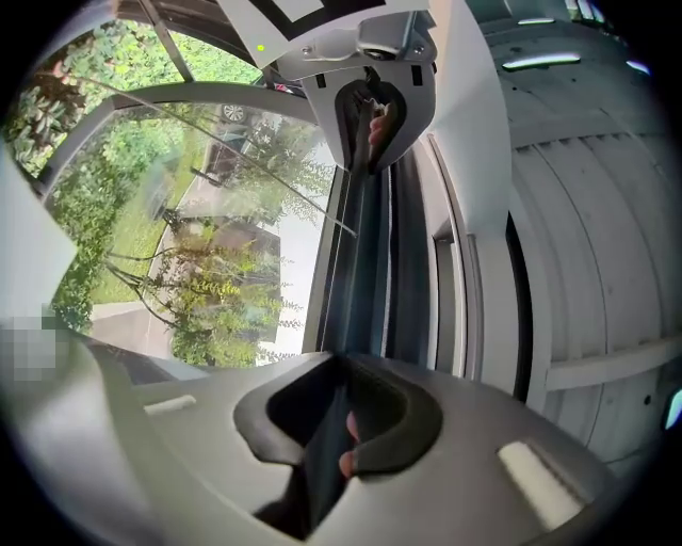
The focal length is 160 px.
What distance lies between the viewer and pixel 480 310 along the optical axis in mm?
542

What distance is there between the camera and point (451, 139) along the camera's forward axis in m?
0.282

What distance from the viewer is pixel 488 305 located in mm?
528

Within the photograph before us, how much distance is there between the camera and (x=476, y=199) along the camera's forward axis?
0.438 meters

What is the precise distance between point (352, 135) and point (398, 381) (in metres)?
0.183

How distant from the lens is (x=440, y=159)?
0.283m

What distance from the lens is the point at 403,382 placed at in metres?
0.061

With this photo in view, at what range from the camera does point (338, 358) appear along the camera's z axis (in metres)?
0.102

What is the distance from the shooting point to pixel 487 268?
1.873ft

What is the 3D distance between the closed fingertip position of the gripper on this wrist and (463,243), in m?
0.257

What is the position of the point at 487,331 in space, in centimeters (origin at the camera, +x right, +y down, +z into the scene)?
(59.7, 23.7, 50.2)

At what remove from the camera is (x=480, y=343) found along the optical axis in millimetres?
502

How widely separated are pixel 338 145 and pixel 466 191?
0.533m

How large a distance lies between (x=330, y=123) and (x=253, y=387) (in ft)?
0.599

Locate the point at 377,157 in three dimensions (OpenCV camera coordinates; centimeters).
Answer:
(3.5, -11.0, 13.1)

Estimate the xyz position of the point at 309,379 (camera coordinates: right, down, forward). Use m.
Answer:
(-0.017, 0.057, 0.076)

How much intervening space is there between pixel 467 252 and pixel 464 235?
0.033 m

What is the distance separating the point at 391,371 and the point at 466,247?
0.250 m

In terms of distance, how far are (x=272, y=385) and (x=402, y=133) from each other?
183mm
